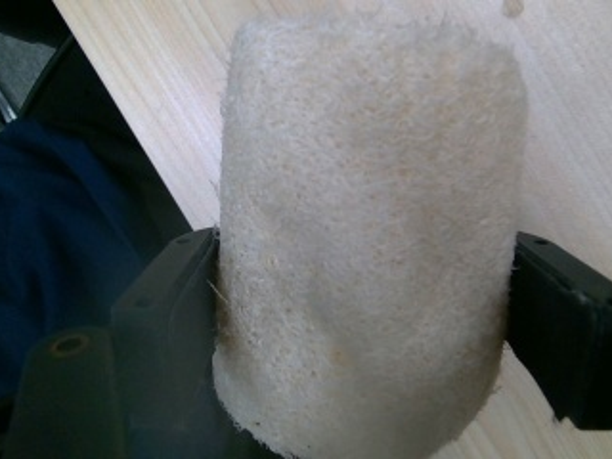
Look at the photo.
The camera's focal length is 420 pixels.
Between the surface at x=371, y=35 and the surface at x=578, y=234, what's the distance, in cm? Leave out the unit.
10.9
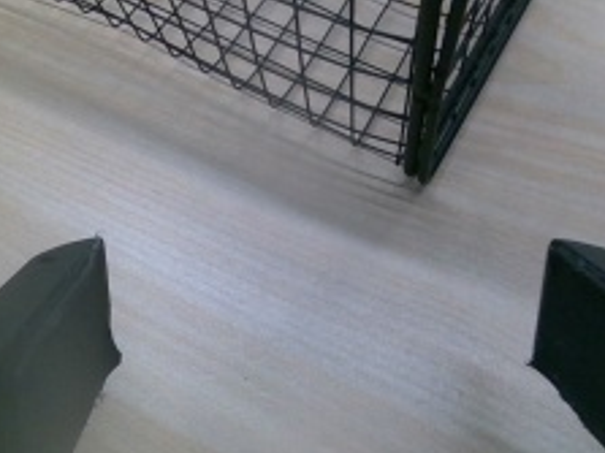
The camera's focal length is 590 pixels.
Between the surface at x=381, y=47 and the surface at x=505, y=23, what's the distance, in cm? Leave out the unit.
3.7
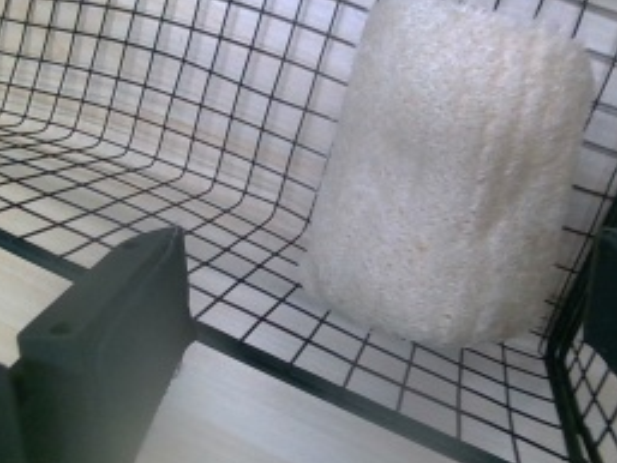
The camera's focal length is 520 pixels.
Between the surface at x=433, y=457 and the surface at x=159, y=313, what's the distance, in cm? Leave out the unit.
14.5
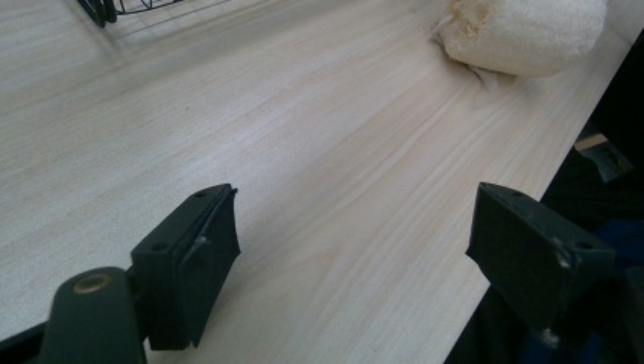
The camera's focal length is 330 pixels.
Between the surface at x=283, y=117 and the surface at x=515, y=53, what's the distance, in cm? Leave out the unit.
14.8
